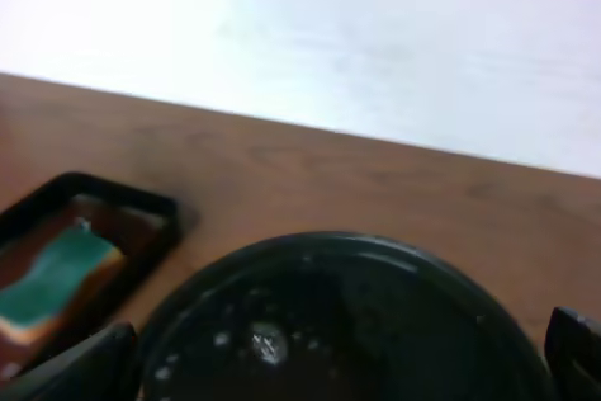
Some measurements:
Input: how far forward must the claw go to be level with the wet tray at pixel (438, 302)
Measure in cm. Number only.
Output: 25.8
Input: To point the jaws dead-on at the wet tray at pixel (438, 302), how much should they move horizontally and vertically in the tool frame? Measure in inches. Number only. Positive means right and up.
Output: (4.1, -7.6)
